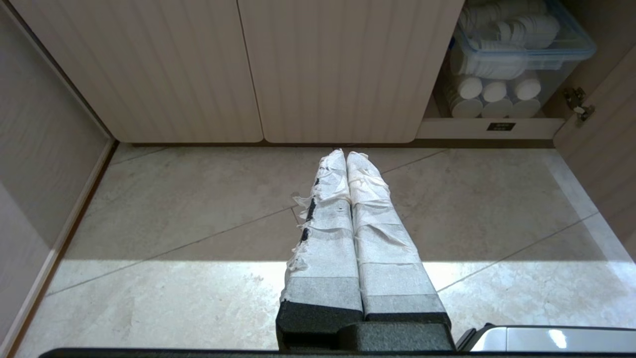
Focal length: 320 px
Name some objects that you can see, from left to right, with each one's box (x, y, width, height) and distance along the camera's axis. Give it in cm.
1. beige cabinet: [0, 3, 112, 354], 77.5 cm
2. beige cabinet: [11, 0, 251, 143], 73.5 cm
3. beige cabinet: [239, 0, 224, 143], 73.6 cm
4. beige cabinet: [417, 0, 219, 259], 78.3 cm
5. clear plastic storage container: [440, 0, 156, 116], 85.5 cm

